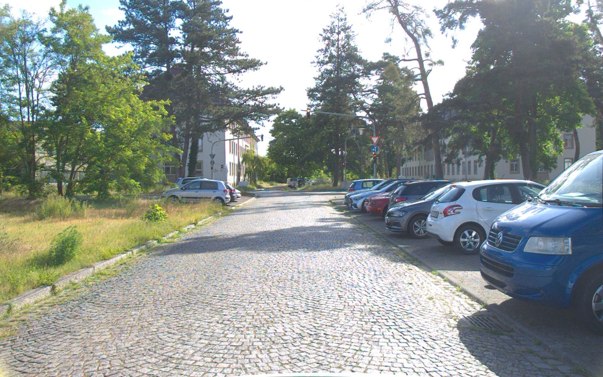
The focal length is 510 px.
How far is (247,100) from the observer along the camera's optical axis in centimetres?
4917

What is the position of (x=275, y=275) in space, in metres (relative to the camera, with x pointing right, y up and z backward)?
(-0.48, -1.34, -8.00)

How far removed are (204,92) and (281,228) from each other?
1261 inches

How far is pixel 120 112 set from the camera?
26.8 metres

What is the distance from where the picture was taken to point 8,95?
27.3 m

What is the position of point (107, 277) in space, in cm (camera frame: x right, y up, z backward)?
(-333, -147, -848)

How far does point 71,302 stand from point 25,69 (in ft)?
79.9

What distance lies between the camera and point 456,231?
10591 millimetres

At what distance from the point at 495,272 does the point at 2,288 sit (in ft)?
21.3

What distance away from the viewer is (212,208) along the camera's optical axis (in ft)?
77.5

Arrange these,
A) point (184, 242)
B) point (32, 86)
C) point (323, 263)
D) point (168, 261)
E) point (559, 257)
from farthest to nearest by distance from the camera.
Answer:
point (32, 86) → point (184, 242) → point (168, 261) → point (323, 263) → point (559, 257)

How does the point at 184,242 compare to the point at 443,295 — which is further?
the point at 184,242

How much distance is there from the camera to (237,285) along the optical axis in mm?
7252

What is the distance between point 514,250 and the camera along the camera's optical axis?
5794 mm

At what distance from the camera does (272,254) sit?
408 inches

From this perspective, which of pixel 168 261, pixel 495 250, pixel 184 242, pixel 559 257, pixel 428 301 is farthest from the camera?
pixel 184 242

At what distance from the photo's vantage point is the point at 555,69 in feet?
87.6

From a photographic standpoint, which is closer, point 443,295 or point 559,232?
point 559,232

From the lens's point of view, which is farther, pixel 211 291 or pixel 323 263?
pixel 323 263

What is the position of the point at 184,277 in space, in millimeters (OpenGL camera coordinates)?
(-1925, -1385, -8010)

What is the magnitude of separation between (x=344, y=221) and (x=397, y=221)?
5401 mm

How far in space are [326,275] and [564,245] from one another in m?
3.68

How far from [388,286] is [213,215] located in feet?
51.5
